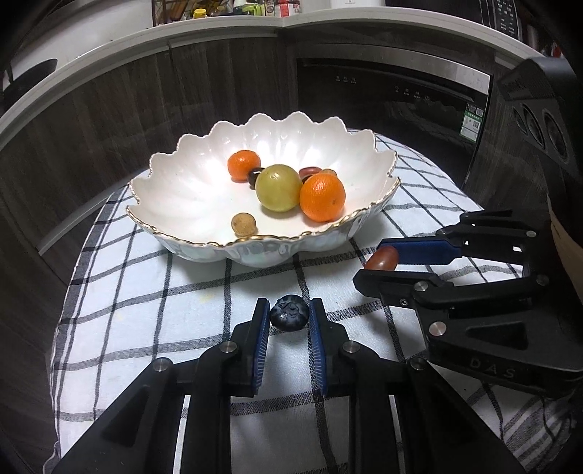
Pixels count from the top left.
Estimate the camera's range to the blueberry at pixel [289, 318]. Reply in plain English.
The blueberry at pixel [289, 318] lies at roughly 11.3 cm from the camera.
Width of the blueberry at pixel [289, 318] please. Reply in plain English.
A grasp on the blueberry at pixel [289, 318] requires a jaw opening of about 2.0 cm.
